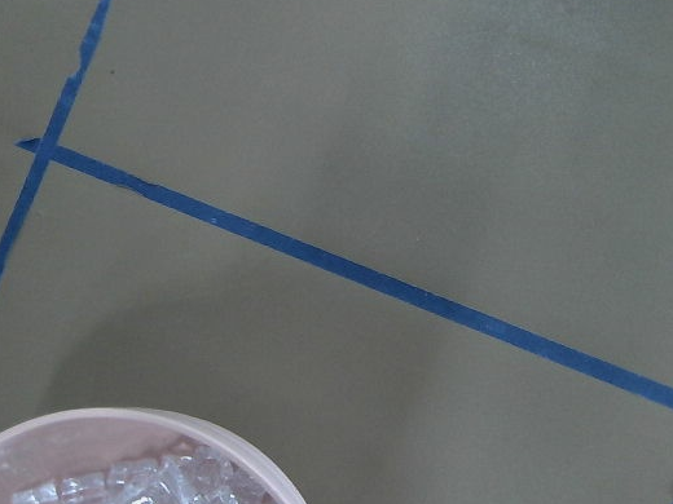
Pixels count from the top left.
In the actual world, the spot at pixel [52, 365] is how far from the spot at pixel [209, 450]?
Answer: 112 mm.
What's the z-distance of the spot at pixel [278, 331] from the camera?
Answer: 338 mm.
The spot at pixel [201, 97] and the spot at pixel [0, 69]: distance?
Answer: 130 mm.
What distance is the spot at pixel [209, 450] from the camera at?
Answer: 318 mm.
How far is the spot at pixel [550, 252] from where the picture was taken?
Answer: 323 mm.
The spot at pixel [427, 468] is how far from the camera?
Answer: 324 mm.
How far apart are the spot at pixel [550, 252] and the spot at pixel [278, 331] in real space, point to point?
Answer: 156 mm.
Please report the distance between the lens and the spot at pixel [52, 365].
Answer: 354 mm.
